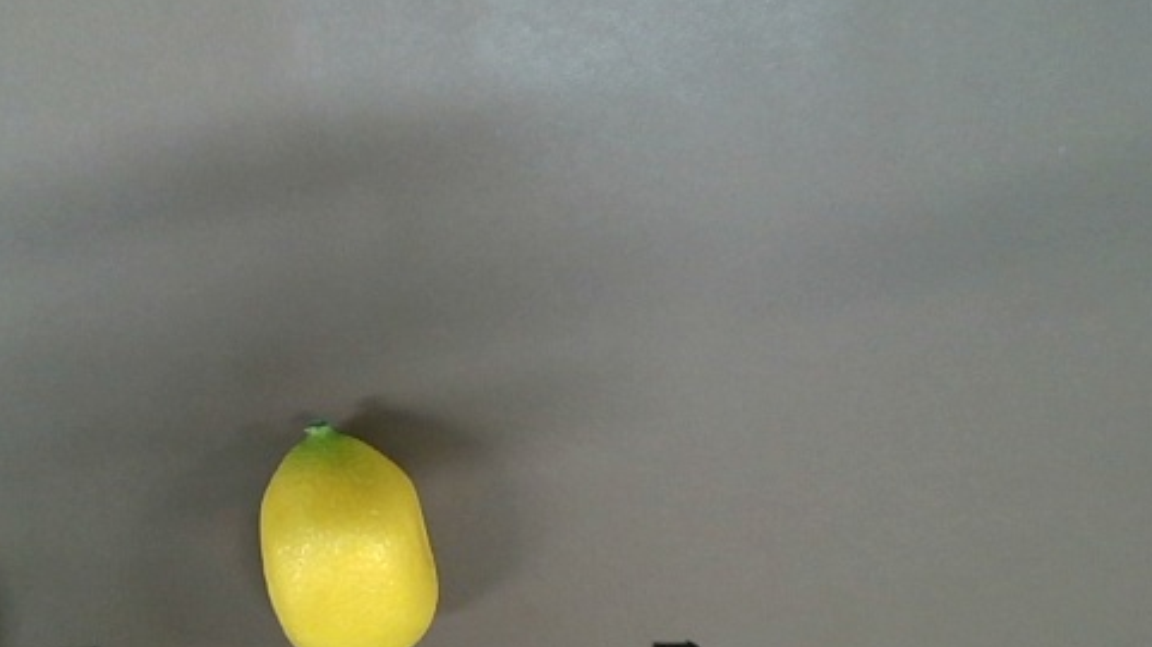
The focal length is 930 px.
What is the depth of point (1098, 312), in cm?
35.0
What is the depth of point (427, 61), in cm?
33.0
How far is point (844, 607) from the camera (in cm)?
37.9
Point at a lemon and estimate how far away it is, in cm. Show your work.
Position in the image: (348, 552)
Edges: (263, 569), (428, 528)
Size in the image = sqrt((428 - 263)^2 + (569 - 528)^2) = 170 px
Real size ≈ 5.9 cm
Distance = focal length * real size / size in the image = 930 * 5.9 / 170 = 32.3 cm
